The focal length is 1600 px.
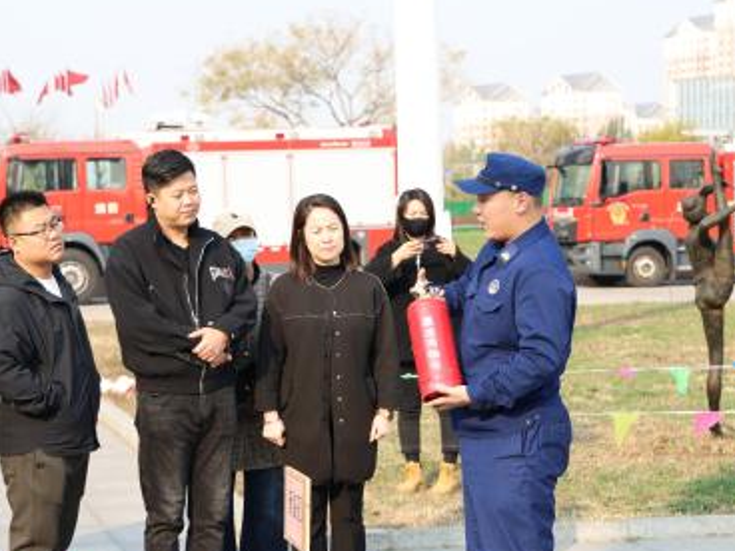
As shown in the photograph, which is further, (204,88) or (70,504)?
(204,88)

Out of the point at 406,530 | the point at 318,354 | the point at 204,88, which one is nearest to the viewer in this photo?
the point at 318,354

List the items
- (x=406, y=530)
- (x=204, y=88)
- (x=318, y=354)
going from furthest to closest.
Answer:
1. (x=204, y=88)
2. (x=406, y=530)
3. (x=318, y=354)

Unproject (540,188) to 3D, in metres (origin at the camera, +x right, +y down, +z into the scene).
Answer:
(0.60, -0.30, 5.60)

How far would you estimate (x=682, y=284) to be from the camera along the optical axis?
30970 millimetres

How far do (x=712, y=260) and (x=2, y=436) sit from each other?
662cm

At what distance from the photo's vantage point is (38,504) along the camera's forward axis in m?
5.95

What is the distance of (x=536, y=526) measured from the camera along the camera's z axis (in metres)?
5.46

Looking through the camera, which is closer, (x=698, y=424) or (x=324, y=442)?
(x=324, y=442)

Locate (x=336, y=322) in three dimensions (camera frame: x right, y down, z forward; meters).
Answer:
(-0.12, 0.19, 6.45)

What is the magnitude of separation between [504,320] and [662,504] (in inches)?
164

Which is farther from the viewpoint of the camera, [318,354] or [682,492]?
[682,492]

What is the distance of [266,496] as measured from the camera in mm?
6787

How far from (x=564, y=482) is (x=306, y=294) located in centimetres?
398

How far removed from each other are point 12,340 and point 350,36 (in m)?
53.6

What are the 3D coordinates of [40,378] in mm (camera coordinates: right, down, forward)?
(-1219, 384, 5955)

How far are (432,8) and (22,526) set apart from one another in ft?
26.5

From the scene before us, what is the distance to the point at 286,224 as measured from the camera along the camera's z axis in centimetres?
3036

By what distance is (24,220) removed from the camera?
602cm

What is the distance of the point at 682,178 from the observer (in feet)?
98.9

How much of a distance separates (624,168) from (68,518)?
24848mm

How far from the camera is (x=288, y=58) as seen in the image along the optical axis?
2318 inches

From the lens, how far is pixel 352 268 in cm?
663
